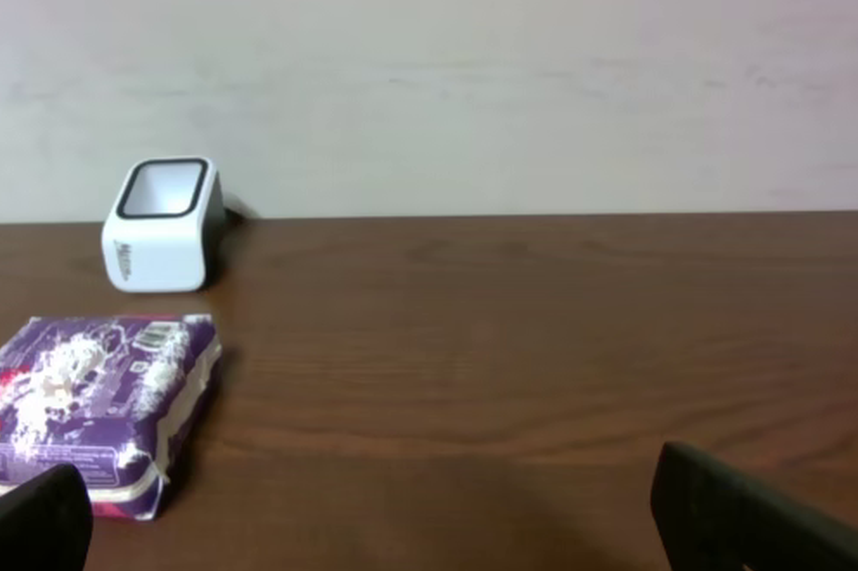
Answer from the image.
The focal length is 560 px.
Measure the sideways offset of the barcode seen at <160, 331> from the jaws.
It comes to 4.8 inches to the left.
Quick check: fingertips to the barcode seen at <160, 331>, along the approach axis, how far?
Close to 9.1 inches.
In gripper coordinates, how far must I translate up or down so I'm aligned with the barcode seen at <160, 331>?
The gripper should go 3.5 inches down.
